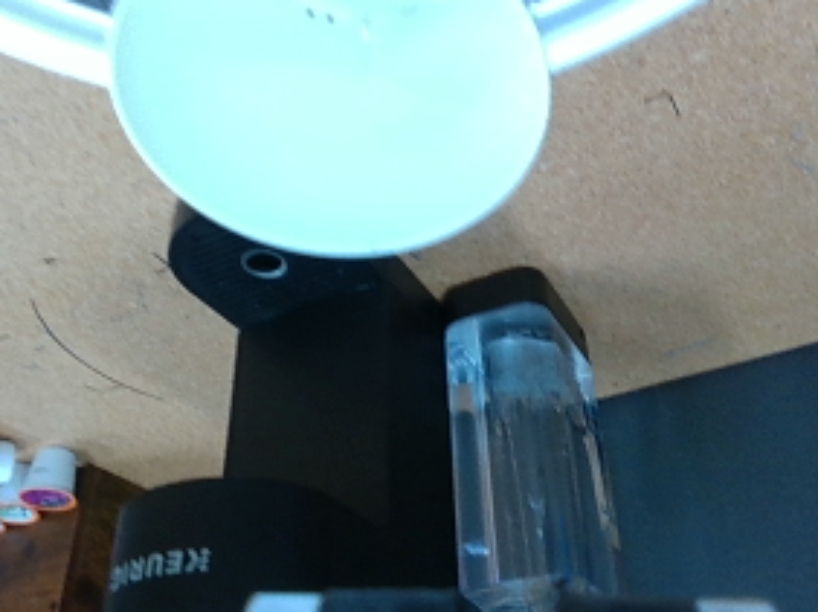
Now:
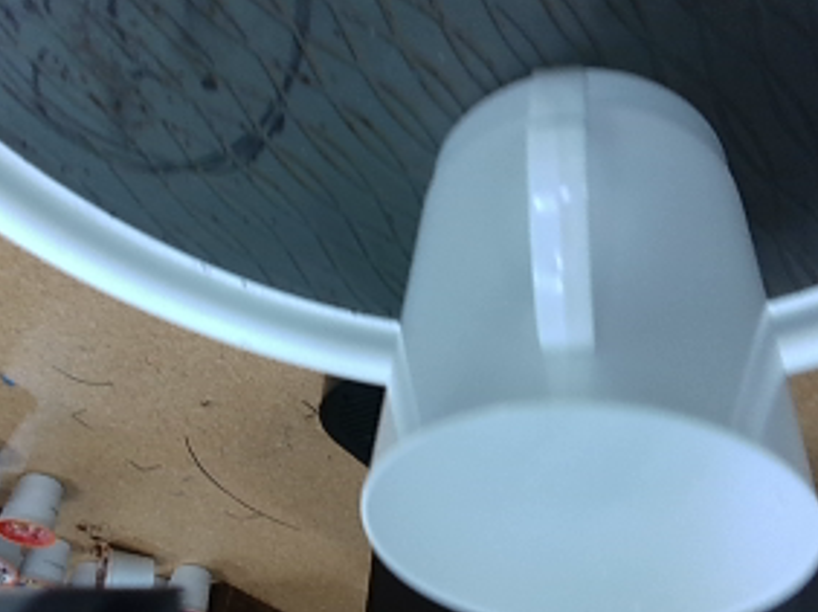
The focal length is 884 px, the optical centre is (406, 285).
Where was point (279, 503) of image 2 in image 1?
[140, 371]
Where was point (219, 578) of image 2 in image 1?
[84, 460]
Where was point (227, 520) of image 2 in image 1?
[87, 394]
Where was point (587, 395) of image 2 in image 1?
out of view
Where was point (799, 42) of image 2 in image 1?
out of view
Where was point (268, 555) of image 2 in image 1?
[133, 430]
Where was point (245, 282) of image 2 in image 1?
out of view
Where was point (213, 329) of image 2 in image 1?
out of view
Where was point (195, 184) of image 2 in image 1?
out of view
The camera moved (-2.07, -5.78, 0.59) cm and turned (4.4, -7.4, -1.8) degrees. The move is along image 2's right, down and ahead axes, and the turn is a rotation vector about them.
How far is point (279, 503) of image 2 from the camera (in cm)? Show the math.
Match in image 1: (140, 371)
Lens distortion: small
Corrected for the turn = (140, 371) rotated by (-4.4, 7.4, 1.8) degrees = (255, 430)
Disparity in y = 430 - 503 = -73 px
Pixels from centre = 430 - 285 = 145 px
Depth = (focal length · move down - pixels from centre · move ahead) / disparity = (884 · (-5.78) - 145 · 0.59) / (-73) = (-5109.52 - 85.55) / (-73) = -5195.07 / (-73) = 71.2 cm
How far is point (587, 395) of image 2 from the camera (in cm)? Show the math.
Match in image 1: out of view, so can't triangulate
Depth by eye ≈ 12.0 cm
